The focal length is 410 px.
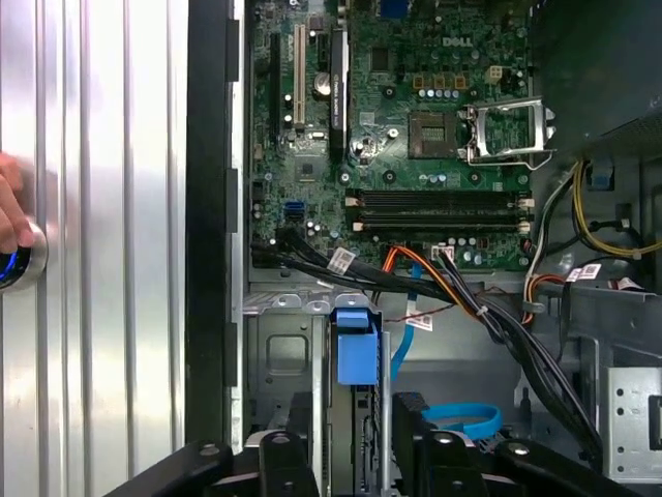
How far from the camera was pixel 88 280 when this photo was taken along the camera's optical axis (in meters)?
0.375

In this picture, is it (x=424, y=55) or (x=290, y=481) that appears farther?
(x=424, y=55)

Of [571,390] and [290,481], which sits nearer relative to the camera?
[290,481]

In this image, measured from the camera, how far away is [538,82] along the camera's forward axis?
360 mm

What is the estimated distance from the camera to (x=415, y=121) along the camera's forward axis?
362 millimetres

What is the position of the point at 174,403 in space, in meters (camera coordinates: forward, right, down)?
(0.375, -0.142, 0.138)

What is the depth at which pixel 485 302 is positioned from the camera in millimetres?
311

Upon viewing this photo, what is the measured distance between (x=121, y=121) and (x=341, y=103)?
0.716 ft

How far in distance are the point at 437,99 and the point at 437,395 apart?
26.6cm

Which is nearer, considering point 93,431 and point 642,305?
point 642,305

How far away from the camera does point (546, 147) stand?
33.9 cm

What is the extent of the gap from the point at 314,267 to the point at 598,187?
278mm

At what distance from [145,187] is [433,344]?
30.2 centimetres

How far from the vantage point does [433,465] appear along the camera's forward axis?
0.099 meters

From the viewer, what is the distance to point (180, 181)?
14.88 inches

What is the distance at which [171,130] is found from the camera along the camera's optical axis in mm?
379

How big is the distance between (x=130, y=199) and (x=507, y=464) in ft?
1.212

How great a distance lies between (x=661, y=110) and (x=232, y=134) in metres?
0.247

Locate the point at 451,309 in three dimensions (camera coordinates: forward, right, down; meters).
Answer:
(0.378, 0.113, 0.052)

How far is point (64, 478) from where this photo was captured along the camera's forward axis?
14.66 inches

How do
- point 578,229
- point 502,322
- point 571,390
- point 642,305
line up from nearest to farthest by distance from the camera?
point 642,305 → point 571,390 → point 502,322 → point 578,229

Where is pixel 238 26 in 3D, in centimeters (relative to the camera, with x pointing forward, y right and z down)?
(20.7, -4.6, -11.5)

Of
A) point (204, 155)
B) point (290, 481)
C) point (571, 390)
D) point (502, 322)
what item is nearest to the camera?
point (290, 481)
